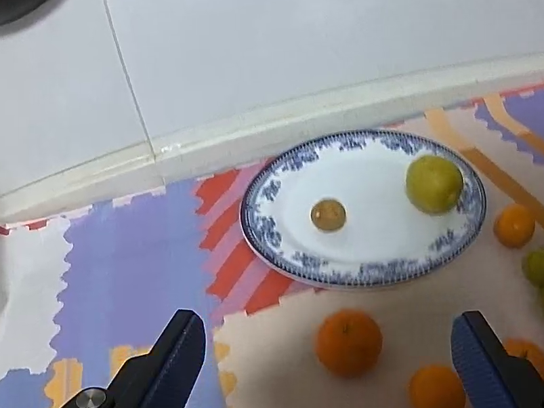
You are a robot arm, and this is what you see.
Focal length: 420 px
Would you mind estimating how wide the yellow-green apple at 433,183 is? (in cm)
approximately 4.9 centimetres
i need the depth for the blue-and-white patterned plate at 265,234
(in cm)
approximately 34.8 centimetres
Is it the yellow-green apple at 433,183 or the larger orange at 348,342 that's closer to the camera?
the larger orange
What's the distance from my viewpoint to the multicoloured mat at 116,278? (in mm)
approximately 340 millimetres
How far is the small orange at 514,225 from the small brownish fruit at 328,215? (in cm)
approximately 15.2 centimetres
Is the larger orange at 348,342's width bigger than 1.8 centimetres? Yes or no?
yes
